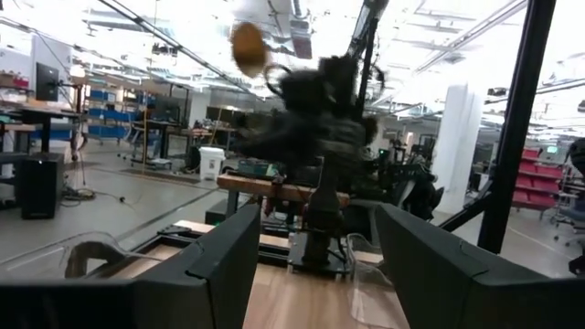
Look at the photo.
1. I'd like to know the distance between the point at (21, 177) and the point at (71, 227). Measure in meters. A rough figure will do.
I get 0.69 meters.
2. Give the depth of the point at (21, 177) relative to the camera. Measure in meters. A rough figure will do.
Its depth is about 2.76 meters.
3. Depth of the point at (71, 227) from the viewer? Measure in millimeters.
I'd say 2709 millimeters.
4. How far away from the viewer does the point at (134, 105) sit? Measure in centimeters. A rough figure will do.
I'd say 530 centimeters.
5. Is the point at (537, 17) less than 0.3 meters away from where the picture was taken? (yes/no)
no
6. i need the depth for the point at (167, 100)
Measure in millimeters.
Estimated at 5449 millimeters.
